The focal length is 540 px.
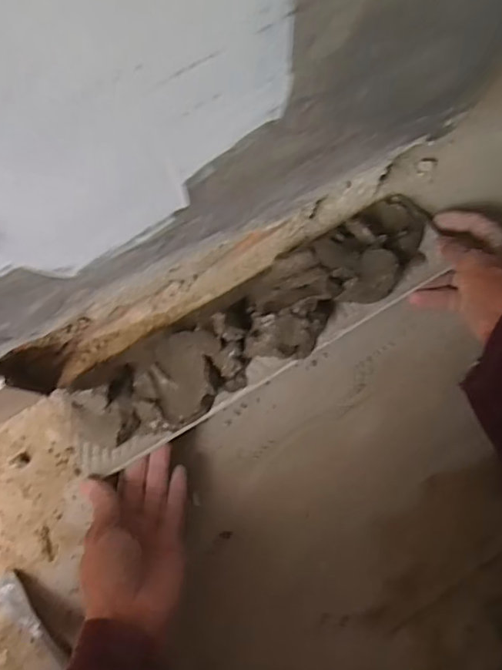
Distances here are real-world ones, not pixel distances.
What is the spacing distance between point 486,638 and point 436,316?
0.292 meters

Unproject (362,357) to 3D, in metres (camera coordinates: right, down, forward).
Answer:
(0.107, 0.022, 0.516)

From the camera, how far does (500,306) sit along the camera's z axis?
43.4 centimetres

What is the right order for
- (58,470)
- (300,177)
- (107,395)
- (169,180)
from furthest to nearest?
1. (58,470)
2. (107,395)
3. (300,177)
4. (169,180)

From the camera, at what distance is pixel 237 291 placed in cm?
50.8

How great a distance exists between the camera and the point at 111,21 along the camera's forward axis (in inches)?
5.80

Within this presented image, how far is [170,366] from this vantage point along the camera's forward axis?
1.481 ft

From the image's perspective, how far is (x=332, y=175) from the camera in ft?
1.173

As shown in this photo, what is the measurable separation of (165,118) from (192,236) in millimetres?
131

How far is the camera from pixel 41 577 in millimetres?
466

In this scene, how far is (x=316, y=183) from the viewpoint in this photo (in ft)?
1.158

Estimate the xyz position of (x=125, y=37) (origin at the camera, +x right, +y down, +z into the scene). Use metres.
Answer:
(-0.035, -0.084, 0.152)

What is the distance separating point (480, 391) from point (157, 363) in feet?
0.912

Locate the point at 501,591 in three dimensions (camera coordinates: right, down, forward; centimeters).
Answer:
(22.5, 23.0, 48.3)

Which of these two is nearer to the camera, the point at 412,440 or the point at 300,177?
the point at 300,177

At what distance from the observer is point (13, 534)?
0.471m

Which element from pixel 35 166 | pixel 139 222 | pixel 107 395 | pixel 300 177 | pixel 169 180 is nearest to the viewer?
pixel 35 166

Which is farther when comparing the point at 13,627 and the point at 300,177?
the point at 13,627

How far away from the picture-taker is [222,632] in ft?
1.559

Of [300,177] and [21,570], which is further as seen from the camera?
[21,570]

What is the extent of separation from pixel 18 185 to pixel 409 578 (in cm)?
46.6

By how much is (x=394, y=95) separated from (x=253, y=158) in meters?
0.091

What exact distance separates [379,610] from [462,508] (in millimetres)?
117
